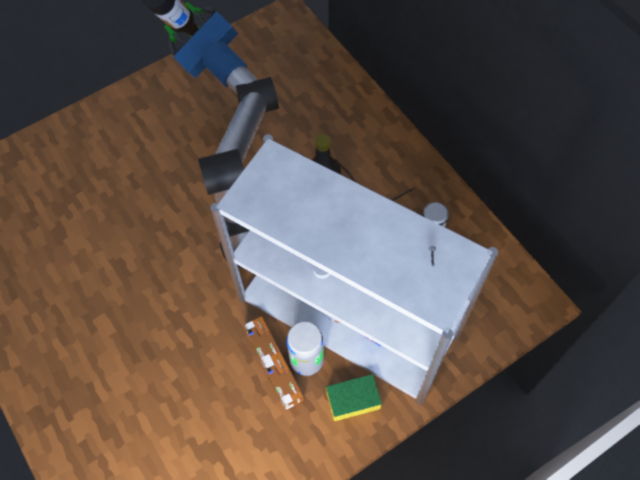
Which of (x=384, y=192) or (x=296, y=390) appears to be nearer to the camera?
(x=296, y=390)

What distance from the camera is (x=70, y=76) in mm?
3093

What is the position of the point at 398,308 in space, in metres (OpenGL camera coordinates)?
(0.125, -0.109, -1.168)

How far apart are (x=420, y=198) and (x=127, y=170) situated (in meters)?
0.711

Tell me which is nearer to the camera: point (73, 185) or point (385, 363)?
point (385, 363)

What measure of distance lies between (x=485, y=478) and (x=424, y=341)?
1194 millimetres

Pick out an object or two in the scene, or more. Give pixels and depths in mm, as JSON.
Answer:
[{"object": "bottle", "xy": [174, 15], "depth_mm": 1583}, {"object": "box", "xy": [274, 362], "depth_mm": 1512}]

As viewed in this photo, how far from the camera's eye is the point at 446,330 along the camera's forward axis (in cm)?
114.2

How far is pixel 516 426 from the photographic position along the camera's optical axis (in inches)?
94.73

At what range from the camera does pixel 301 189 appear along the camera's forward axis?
1261 millimetres

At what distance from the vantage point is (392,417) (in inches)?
58.92

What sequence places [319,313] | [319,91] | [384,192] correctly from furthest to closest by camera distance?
1. [319,91]
2. [384,192]
3. [319,313]

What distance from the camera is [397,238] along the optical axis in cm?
121.6

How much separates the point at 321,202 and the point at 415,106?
888 mm

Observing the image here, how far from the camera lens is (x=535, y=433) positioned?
239.5 centimetres

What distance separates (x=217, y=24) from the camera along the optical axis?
5.229ft

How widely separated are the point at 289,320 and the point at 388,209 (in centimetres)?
44.5

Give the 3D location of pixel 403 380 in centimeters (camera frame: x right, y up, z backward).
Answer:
(17.3, -29.1, -151.5)
